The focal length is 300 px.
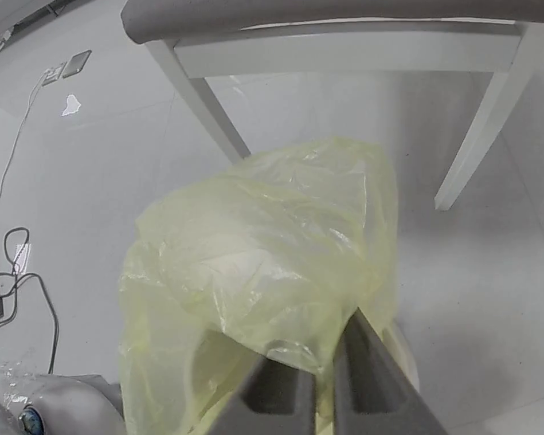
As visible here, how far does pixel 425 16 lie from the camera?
0.480 feet

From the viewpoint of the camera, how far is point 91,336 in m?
0.635

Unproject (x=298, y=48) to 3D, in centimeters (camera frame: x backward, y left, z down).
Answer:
(-21.4, -1.9, -13.5)

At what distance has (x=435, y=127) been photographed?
1.791ft

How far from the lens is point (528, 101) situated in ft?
1.610

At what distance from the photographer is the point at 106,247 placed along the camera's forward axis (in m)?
0.696

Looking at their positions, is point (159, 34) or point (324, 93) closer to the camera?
point (159, 34)

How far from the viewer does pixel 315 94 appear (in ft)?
2.168

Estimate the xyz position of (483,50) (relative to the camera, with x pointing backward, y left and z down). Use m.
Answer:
(-0.173, -0.168, -0.127)

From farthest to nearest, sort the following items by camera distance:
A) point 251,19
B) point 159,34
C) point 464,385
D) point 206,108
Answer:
point 464,385
point 206,108
point 159,34
point 251,19

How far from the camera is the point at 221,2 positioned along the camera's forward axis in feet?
0.570

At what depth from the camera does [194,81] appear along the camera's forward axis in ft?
0.974

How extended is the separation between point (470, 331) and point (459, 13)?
1.583 feet

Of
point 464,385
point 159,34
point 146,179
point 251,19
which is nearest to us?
point 251,19

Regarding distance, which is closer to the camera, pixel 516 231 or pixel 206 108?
pixel 206 108

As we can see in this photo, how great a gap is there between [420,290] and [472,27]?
0.425 metres

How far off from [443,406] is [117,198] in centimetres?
81.3

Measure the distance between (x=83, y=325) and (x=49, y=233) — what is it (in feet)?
0.984

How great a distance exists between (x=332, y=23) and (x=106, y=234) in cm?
71.5

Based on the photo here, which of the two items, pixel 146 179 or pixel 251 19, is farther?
pixel 146 179

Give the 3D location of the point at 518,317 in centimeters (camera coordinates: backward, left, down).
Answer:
(-40.3, -40.2, 19.4)

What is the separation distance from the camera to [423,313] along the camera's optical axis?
0.460 metres

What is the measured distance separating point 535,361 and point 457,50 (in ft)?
1.702
